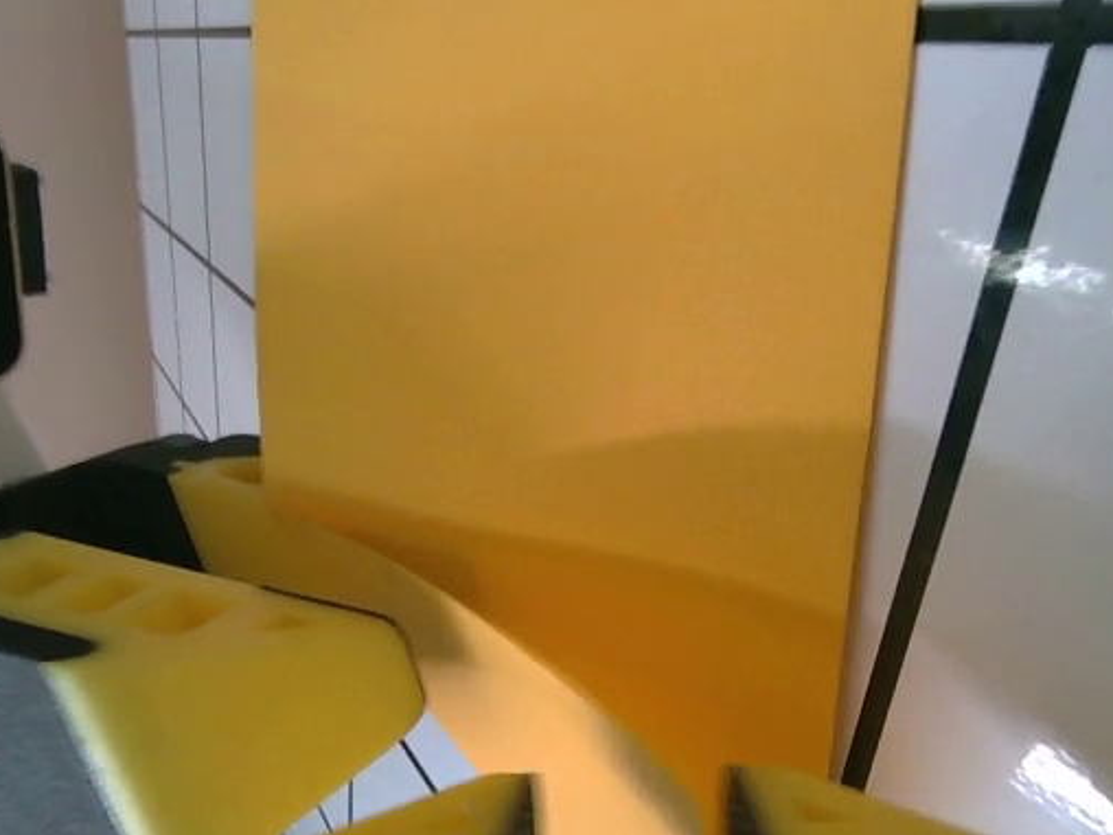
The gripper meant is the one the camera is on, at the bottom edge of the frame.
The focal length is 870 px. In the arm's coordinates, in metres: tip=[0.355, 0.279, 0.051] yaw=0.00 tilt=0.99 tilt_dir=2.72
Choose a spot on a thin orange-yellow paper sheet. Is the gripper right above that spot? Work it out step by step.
Thin orange-yellow paper sheet: at (579, 202)
Going straight down, the gripper lands at: (872, 729)
Offset right in the image ≈ -0.035 m
Offset up in the image ≈ 0.073 m
Image right, in the arm's axes = (cos(yaw), sin(yaw)) = (cos(0.00), sin(0.00)) = (1.000, 0.000)
Image up, in the arm's axes = (-sin(yaw), cos(yaw)) = (0.000, 1.000)
Move = offset right * image right + offset up * image up = -0.035 * (1.000, 0.000) + 0.073 * (0.000, 1.000) = (-0.035, 0.073) m
Target = tip + move = (0.355, 0.279) + (-0.035, 0.073) = (0.320, 0.352) m
Distance to move = sqrt((-0.035)^2 + 0.073^2) = 0.081 m
Lined up (within 0.02 m)? 0.081 >= 0.02, so no
